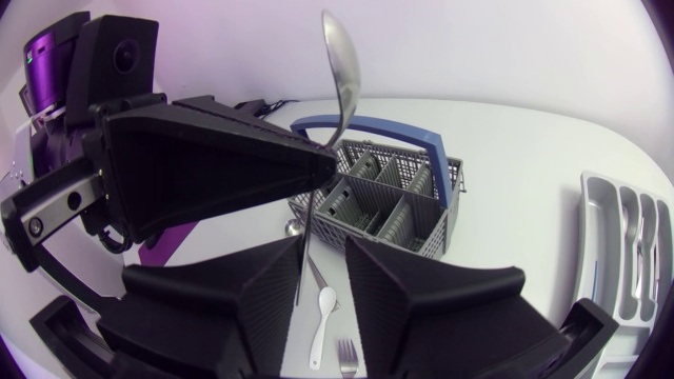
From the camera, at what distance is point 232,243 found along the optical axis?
20.02 inches

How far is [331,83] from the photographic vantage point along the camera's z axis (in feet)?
2.707

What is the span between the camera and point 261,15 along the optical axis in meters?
0.733

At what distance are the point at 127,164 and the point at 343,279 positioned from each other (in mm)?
347

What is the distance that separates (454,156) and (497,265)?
0.820ft

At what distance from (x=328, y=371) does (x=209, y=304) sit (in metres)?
0.320

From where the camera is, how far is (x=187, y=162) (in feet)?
0.251

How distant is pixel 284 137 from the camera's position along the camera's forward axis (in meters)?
0.081

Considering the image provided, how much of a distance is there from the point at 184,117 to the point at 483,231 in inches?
15.47

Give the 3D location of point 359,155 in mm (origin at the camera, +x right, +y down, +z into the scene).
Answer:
(56, -39, 414)

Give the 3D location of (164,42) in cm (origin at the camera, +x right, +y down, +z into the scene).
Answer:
(-122.1, -101.5, 127.7)

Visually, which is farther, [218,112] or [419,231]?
[419,231]

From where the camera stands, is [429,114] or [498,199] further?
[429,114]

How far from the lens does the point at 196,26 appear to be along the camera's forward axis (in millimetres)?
967

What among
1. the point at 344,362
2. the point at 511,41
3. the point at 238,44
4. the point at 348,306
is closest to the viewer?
the point at 344,362

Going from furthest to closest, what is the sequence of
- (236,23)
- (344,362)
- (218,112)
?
1. (236,23)
2. (344,362)
3. (218,112)

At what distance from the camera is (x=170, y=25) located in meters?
1.078

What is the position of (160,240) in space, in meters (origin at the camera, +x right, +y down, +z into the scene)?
(-0.556, 0.211, 0.639)

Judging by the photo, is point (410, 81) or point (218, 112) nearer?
point (218, 112)

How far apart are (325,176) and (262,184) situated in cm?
2.1

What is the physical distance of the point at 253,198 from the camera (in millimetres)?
80

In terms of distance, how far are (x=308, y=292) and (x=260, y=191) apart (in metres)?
0.333

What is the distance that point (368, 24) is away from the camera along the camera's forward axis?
22.62 inches
